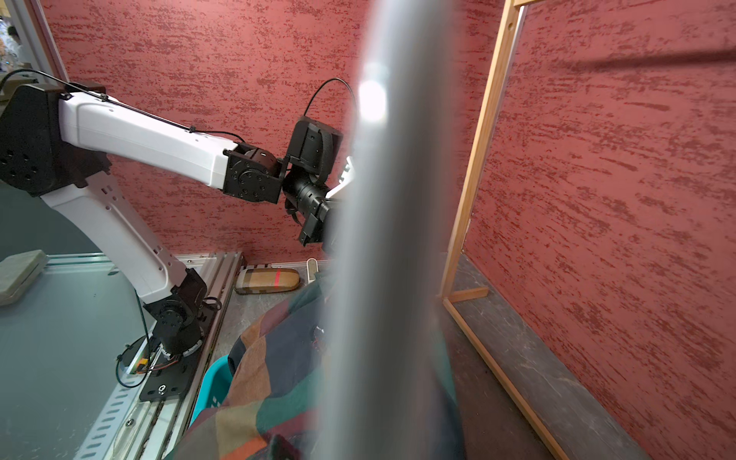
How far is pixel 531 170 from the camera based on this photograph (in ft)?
2.059

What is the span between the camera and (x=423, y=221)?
0.067 metres

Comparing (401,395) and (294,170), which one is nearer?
(401,395)

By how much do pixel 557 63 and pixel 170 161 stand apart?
745 mm

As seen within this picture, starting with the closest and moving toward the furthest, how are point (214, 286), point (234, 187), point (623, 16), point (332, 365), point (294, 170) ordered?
point (332, 365) < point (234, 187) < point (294, 170) < point (623, 16) < point (214, 286)

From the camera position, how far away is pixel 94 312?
566 mm

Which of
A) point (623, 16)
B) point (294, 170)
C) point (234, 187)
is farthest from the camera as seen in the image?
point (623, 16)

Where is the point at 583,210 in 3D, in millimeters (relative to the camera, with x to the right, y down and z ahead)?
(437, -27, 512)

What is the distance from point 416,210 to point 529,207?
2.285 ft

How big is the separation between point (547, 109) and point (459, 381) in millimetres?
577

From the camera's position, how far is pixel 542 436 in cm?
41.9

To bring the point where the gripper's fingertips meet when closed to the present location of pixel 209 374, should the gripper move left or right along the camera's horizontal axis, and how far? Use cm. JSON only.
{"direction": "left", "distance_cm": 22.0}

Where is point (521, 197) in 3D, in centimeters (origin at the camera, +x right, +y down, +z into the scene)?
(40.5, -6.7, 66.0)

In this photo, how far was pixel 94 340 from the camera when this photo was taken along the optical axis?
0.511 m

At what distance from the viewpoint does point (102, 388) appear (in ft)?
1.446

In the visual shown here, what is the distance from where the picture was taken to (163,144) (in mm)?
329

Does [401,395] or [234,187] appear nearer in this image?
[401,395]

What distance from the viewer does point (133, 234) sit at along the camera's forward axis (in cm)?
38.2

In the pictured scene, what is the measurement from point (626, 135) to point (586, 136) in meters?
0.068

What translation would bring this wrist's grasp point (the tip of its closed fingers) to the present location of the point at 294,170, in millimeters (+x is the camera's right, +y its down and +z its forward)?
(-105, -128, 297)

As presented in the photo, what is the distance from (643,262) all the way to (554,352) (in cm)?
27.6

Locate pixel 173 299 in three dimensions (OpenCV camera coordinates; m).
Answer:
(-0.310, 0.113, 0.422)

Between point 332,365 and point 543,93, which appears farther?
point 543,93

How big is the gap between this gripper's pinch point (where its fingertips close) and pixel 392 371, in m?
0.031

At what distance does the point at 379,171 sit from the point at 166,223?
2.778 ft

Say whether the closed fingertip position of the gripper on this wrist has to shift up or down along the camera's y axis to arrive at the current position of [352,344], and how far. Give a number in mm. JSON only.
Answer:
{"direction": "up", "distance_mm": 22}

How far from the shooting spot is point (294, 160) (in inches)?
14.54
